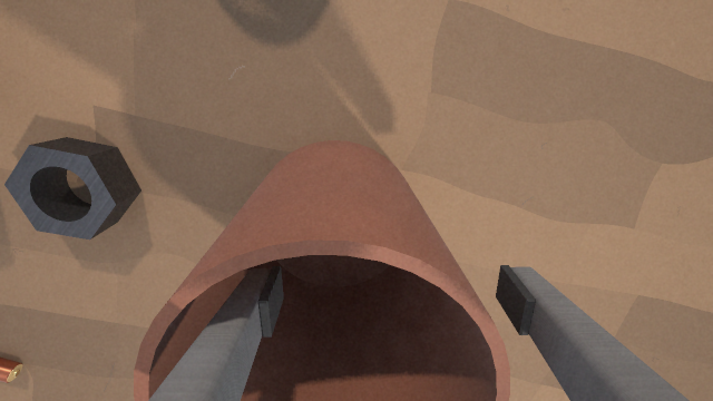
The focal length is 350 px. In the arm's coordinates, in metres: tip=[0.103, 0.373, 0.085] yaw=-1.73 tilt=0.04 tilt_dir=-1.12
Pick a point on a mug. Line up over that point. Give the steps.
Mug: pixel (340, 300)
Where the gripper would land: (371, 200)
Offset right in the picture ≈ -0.015 m
Offset up in the picture ≈ -0.049 m
Picture right, in the arm's axes = (cos(yaw), sin(yaw)) = (cos(-1.73), sin(-1.73)) = (-0.159, -0.987)
Picture up, in the arm's axes = (-sin(yaw), cos(yaw)) = (0.987, -0.159)
Move = offset right * picture right + offset up * picture up = -0.015 * (-0.159, -0.987) + (-0.049) * (0.987, -0.159) = (-0.046, 0.023) m
Target = tip + move = (0.103, 0.373) + (-0.046, 0.023) = (0.057, 0.396) m
Length of the move = sqrt((-0.046)^2 + 0.023^2) = 0.051 m
Lined up to begin with (within 0.02 m)? 0.051 >= 0.02, so no
